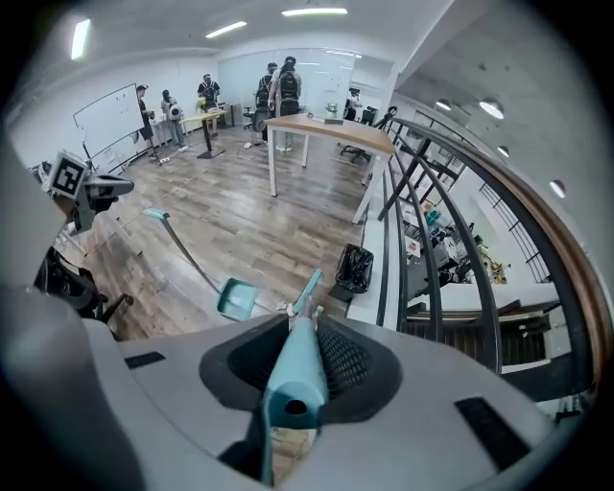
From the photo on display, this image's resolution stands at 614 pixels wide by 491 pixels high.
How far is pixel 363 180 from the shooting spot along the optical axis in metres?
1.881

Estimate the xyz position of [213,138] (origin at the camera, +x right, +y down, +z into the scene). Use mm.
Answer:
(-2279, -2606, 2750)

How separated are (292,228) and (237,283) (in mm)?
636

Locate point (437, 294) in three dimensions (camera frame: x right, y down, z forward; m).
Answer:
(0.440, 0.170, 0.370)

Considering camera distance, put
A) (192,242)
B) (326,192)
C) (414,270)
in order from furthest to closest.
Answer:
(414,270) > (326,192) > (192,242)

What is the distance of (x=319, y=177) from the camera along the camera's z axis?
6.109 feet

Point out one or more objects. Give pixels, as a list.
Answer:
- broom [309,291]

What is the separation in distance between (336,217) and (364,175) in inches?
49.71

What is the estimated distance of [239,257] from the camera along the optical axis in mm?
1037

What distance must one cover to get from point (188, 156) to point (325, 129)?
2.853 m

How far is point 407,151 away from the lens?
505.2 centimetres

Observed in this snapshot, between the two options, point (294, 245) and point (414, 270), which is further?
point (414, 270)

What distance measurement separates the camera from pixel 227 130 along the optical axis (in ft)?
10.439

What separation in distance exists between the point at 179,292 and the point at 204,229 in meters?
0.580

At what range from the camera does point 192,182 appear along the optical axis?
156.9cm

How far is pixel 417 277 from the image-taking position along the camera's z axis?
9.212 ft

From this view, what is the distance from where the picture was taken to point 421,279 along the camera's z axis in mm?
2775

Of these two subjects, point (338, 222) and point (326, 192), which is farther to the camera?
point (326, 192)
